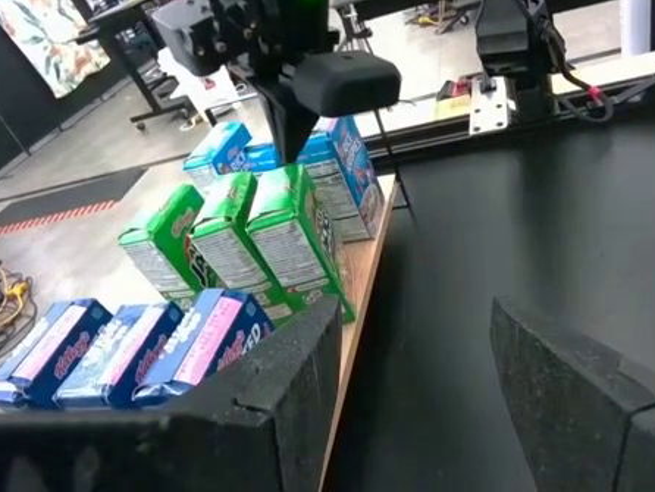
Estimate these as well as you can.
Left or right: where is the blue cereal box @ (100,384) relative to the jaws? left
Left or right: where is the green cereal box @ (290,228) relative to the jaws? left
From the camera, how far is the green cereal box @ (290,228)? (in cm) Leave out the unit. 33.4
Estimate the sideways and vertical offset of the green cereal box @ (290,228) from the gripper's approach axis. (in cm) left 7.0 and down 5.6
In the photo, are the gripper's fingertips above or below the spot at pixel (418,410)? above
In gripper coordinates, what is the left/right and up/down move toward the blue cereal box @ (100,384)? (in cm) left 15.8 and down 10.8
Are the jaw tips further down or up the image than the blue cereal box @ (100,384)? up
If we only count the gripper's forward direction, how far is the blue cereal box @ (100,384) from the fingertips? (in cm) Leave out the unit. 11.4
